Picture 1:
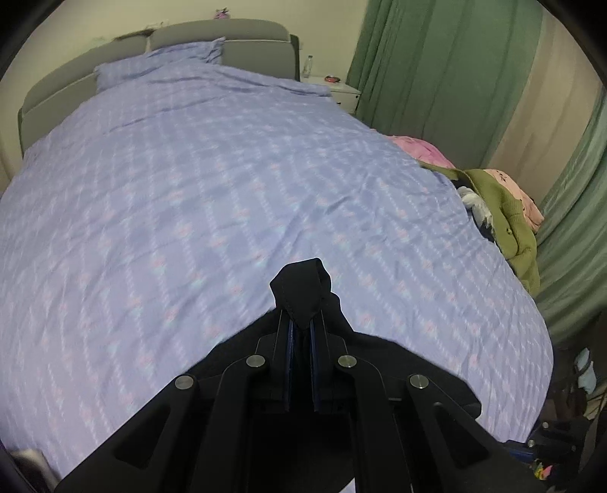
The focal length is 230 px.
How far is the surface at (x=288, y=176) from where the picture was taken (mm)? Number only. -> 476
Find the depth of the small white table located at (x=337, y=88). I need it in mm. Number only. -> 1446
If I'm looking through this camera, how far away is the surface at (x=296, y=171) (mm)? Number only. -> 492
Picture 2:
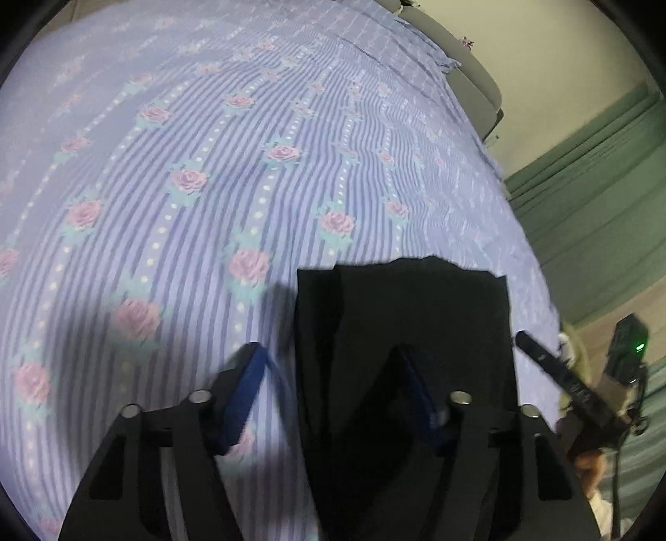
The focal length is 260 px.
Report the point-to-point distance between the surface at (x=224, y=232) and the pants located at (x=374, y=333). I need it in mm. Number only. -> 91
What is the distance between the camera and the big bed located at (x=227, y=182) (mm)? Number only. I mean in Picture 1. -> 422
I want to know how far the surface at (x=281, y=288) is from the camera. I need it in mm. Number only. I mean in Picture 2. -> 131
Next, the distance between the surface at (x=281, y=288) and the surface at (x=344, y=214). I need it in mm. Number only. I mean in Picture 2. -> 75
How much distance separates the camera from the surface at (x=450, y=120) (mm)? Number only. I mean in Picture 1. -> 1054
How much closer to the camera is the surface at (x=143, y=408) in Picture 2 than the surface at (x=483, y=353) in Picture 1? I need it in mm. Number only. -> 256
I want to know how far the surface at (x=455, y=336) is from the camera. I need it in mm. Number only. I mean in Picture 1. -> 345
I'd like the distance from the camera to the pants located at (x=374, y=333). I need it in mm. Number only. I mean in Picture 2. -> 116
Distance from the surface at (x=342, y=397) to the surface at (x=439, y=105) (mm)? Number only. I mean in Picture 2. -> 1107
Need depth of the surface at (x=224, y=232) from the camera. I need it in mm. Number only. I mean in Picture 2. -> 124
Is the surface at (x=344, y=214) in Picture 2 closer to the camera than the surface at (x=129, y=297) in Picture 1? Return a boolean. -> true
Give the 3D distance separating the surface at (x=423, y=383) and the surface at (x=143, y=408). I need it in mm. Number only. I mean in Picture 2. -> 111
